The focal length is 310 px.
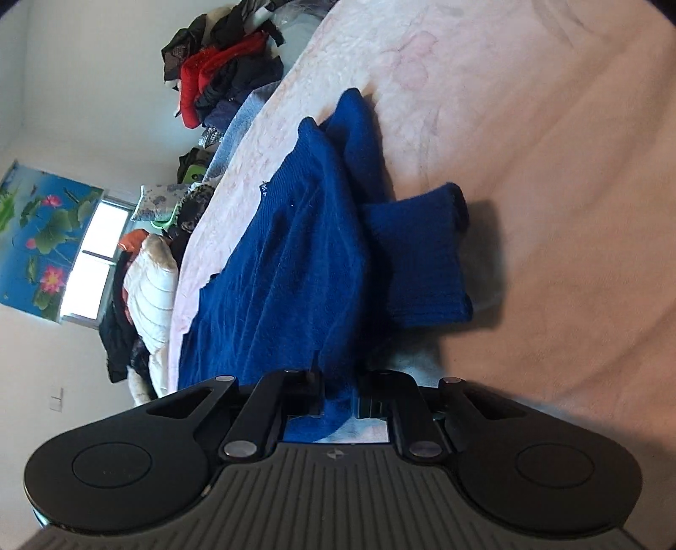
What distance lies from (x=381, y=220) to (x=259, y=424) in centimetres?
10.3

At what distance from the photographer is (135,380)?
3.305 feet

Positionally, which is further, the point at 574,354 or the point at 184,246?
the point at 184,246

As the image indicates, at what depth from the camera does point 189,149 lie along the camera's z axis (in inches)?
95.26

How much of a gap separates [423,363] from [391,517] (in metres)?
0.091

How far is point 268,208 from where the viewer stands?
0.305m

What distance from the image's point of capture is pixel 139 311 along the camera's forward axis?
83.6cm

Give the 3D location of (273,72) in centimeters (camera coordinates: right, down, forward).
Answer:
(-31.6, -110.1, 135.0)

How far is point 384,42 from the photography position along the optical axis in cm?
21.9

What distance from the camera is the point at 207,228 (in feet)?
2.146

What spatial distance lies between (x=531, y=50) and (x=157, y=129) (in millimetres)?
2901

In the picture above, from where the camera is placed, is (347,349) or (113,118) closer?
(347,349)

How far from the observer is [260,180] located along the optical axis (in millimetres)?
403

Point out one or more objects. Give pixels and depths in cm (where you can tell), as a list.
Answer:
- window (97,257)
- ribbed sleeve cuff (421,262): 11.1 cm

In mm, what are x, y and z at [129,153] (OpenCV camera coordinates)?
(-1949, -1236, 2344)

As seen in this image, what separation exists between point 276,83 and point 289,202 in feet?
2.368

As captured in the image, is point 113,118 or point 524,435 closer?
point 524,435

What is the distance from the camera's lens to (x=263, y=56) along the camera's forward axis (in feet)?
4.312
